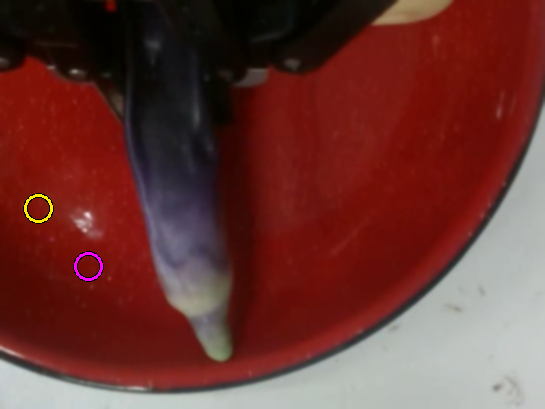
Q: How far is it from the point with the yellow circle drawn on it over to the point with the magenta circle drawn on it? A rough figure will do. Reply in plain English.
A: A straight line from the point with the yellow circle drawn on it to the point with the magenta circle drawn on it would be 27 mm long.
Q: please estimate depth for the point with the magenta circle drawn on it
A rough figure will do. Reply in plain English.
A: Looking through the camera, the point with the magenta circle drawn on it is about 213 mm away.
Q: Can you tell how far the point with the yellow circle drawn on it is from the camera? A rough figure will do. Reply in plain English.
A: From the viewpoint of this photo, the point with the yellow circle drawn on it is 212 mm away.
